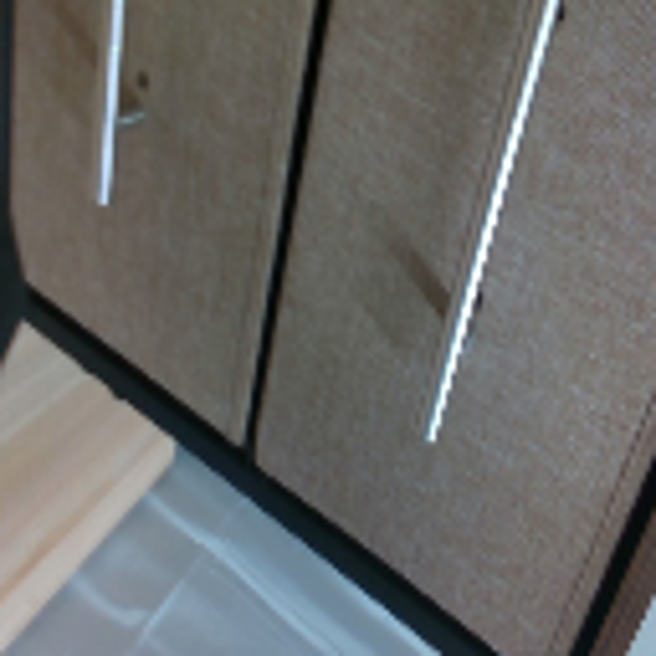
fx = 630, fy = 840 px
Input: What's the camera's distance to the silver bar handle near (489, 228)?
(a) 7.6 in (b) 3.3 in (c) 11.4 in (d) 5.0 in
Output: c
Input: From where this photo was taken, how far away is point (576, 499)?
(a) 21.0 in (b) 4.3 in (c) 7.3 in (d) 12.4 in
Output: d
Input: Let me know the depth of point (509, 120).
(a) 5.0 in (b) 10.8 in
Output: b
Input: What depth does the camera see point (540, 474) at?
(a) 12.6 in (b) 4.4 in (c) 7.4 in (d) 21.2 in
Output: a
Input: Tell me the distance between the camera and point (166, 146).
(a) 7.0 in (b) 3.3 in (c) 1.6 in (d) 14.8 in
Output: d
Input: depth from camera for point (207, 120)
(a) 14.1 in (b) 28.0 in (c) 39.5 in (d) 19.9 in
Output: a
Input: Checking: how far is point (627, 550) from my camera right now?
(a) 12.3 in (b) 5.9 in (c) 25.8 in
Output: a
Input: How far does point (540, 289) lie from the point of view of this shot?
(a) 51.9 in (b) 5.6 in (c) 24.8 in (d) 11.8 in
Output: d
